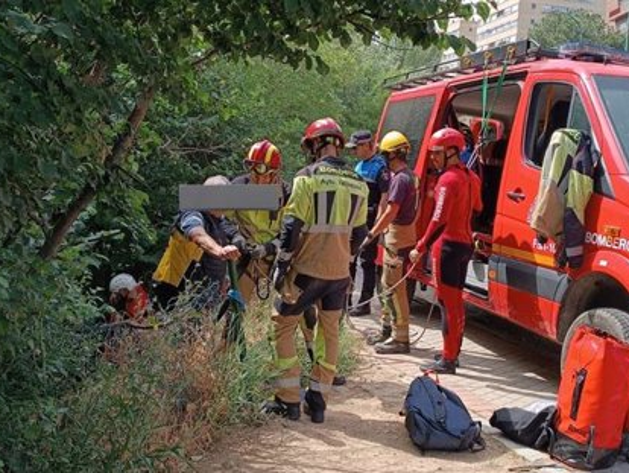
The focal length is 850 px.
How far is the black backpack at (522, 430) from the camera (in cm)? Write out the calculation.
Opposite edges: (488, 420), (553, 420)
Actual size ≈ 36.6 cm
Size in the image = 553 - 488 = 65 px
Distance from the camera = focal length * actual size / size in the image = 850 * 36.6 / 65 = 478.6 cm
